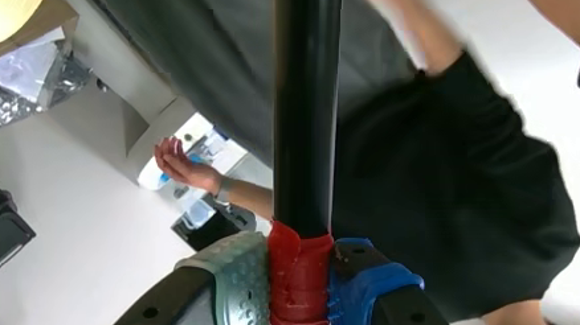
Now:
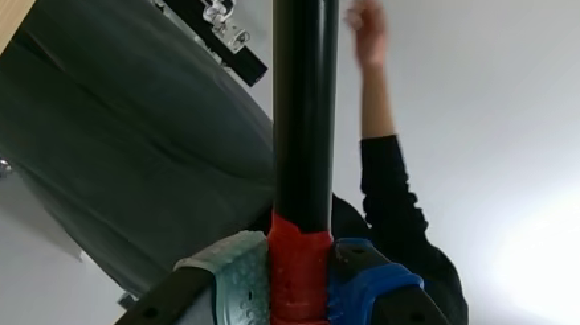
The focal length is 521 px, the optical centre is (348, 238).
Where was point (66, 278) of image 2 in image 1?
[124, 200]
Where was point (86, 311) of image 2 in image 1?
[142, 233]
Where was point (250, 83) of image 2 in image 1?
hidden
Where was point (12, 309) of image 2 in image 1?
[74, 227]
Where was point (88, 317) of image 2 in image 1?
[143, 240]
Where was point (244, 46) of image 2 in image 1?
out of view
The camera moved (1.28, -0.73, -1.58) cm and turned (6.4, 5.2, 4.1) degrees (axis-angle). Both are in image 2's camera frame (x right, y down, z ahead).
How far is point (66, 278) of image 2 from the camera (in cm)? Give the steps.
Match in image 1: (124, 200)
Lens distortion: small
With the camera's turn undone = (124, 200) rotated by (-6.4, -5.2, -4.1) degrees = (65, 276)
Disparity in y = 276 − 278 = -2 px, too small to triangulate
Estimated depth ≈ 220.3 cm
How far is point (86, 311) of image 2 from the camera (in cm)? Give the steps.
Match in image 1: (142, 233)
Lens distortion: small
With the camera's turn undone = (142, 233) rotated by (-6.4, -5.2, -4.1) degrees = (86, 310)
Disparity in y = 310 − 311 = -1 px, too small to triangulate
Estimated depth ≈ 225.6 cm
